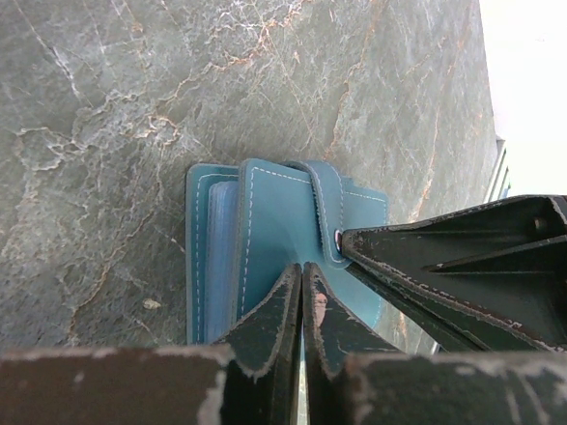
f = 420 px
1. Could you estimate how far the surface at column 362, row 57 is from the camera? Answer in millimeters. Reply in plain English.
The estimated depth of the surface at column 362, row 57 from the camera is 229 mm.
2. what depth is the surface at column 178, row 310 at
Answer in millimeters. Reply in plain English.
The surface at column 178, row 310 appears at a camera distance of 136 mm.
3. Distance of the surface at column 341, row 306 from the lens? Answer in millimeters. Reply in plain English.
The surface at column 341, row 306 has a depth from the camera of 99 mm.
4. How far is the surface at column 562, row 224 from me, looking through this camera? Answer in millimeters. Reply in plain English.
Looking through the camera, the surface at column 562, row 224 is about 139 mm away.
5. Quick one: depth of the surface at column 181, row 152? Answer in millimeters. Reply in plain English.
The depth of the surface at column 181, row 152 is 135 mm.
